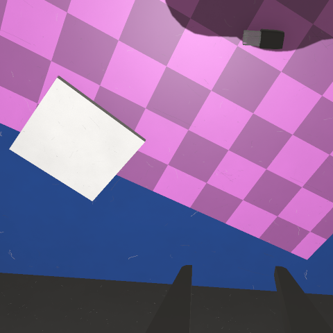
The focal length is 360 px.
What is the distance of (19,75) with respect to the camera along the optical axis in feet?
1.200

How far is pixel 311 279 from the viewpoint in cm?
47.0

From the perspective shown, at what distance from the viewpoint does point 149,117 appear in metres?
0.373

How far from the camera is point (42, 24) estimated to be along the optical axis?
337 mm

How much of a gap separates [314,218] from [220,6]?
0.862ft

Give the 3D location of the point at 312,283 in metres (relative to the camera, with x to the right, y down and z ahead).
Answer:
(0.200, 0.160, 0.473)

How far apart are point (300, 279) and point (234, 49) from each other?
32.1 centimetres

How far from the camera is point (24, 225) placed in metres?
0.469

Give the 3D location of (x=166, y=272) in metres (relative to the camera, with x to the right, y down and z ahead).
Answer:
(0.001, 0.144, 0.489)

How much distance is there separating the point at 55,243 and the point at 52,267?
0.045 metres

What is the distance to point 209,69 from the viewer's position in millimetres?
339

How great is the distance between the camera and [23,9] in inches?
13.12

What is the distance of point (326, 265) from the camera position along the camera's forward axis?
453 millimetres
